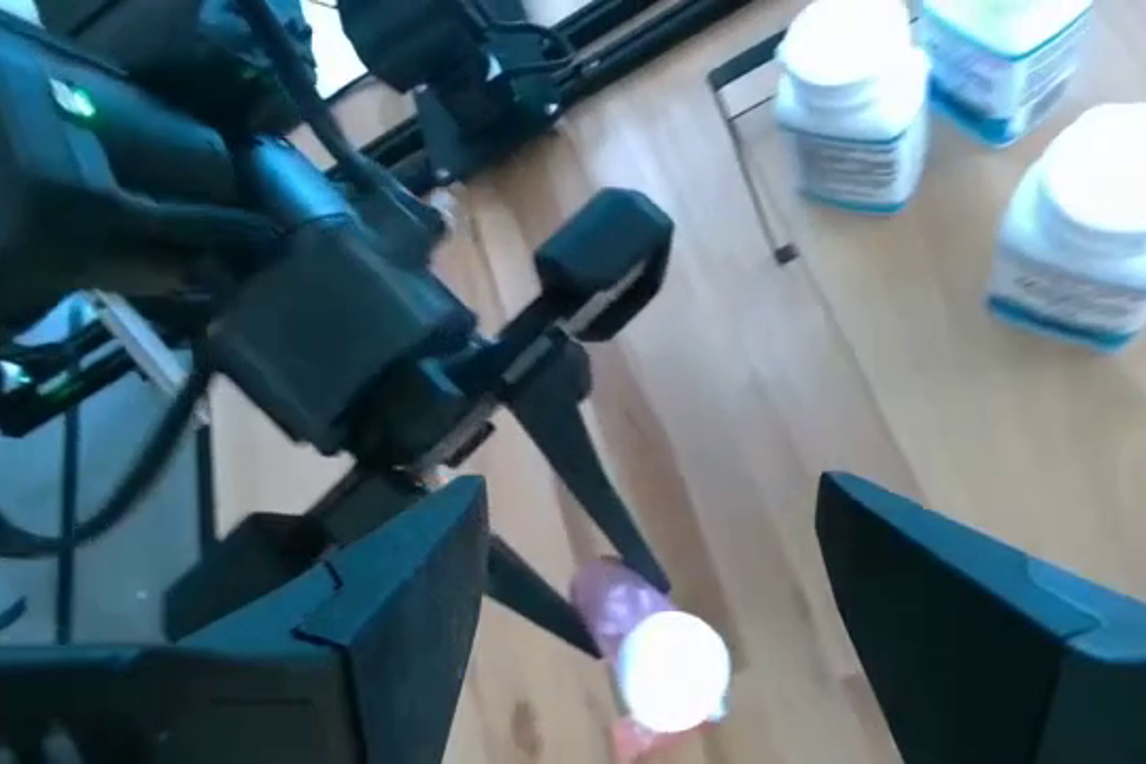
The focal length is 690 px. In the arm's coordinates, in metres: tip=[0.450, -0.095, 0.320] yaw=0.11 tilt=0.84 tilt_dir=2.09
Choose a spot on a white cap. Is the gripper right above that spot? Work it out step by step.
White cap: at (675, 654)
Spot straight below the gripper: (815, 596)
Offset right in the image ≈ -0.017 m
Offset up in the image ≈ -0.022 m
Image right, in the arm's axes = (cos(yaw), sin(yaw)) = (cos(0.11), sin(0.11)) = (0.994, 0.110)
Image up, in the arm's axes = (-sin(yaw), cos(yaw)) = (-0.110, 0.994)
Move = offset right * image right + offset up * image up = -0.017 * (0.994, 0.110) + (-0.022) * (-0.110, 0.994) = (-0.014, -0.024) m
Goal = tip + move = (0.450, -0.095) + (-0.014, -0.024) = (0.436, -0.119) m
Length of the move = sqrt((-0.014)^2 + (-0.024)^2) = 0.028 m
Lined up (within 0.02 m)? 0.028 >= 0.02, so no
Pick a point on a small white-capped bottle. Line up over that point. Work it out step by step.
Small white-capped bottle: at (849, 105)
Spot straight below the gripper: (815, 596)
Offset right in the image ≈ 0.040 m
Offset up in the image ≈ 0.152 m
Image right, in the arm's axes = (cos(yaw), sin(yaw)) = (cos(0.11), sin(0.11)) = (0.994, 0.110)
Image up, in the arm's axes = (-sin(yaw), cos(yaw)) = (-0.110, 0.994)
Move = offset right * image right + offset up * image up = 0.040 * (0.994, 0.110) + 0.152 * (-0.110, 0.994) = (0.023, 0.155) m
Goal = tip + move = (0.450, -0.095) + (0.023, 0.155) = (0.473, 0.060) m
Length of the move = sqrt(0.023^2 + 0.155^2) = 0.157 m
Already lined up (within 0.02 m)? 0.157 >= 0.02, so no
